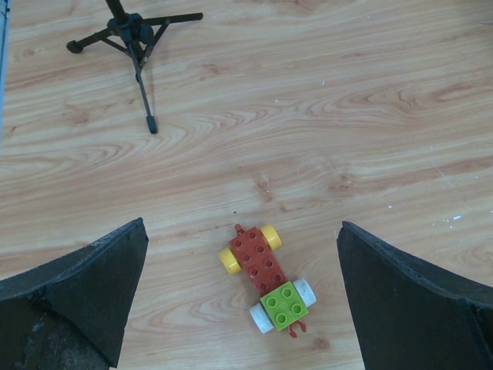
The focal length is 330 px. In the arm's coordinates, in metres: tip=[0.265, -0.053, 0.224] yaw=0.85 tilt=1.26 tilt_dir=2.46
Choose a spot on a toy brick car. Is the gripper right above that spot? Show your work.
Toy brick car: at (287, 297)
Spot straight below the gripper: (259, 275)
Offset right in the image ≈ 0.026 m
Offset up in the image ≈ -0.020 m
Image right, in the arm's axes = (cos(yaw), sin(yaw)) = (cos(0.85), sin(0.85)) = (0.660, 0.751)
Image up, in the arm's axes = (-sin(yaw), cos(yaw)) = (-0.751, 0.660)
Move = offset right · image right + offset up · image up = 0.026 · (0.660, 0.751) + (-0.020) · (-0.751, 0.660) = (0.032, 0.006) m
New position = tip + move = (0.265, -0.053) + (0.032, 0.006) = (0.297, -0.047) m
Distance to move = √(0.032² + 0.006²) = 0.033 m
Lined up (within 0.02 m)? 0.033 ≥ 0.02, so no
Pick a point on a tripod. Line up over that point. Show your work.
Tripod: at (129, 26)
Spot straight below the gripper: (259, 275)
Offset right in the image ≈ -0.146 m
Offset up in the image ≈ 0.269 m
Image right, in the arm's axes = (cos(yaw), sin(yaw)) = (cos(0.85), sin(0.85)) = (0.660, 0.751)
Image up, in the arm's axes = (-sin(yaw), cos(yaw)) = (-0.751, 0.660)
Move = offset right · image right + offset up · image up = -0.146 · (0.660, 0.751) + 0.269 · (-0.751, 0.660) = (-0.298, 0.068) m
New position = tip + move = (0.265, -0.053) + (-0.298, 0.068) = (-0.033, 0.015) m
Distance to move = √((-0.298)² + 0.068²) = 0.306 m
Lined up to begin with (within 0.02 m)? 0.306 ≥ 0.02, so no
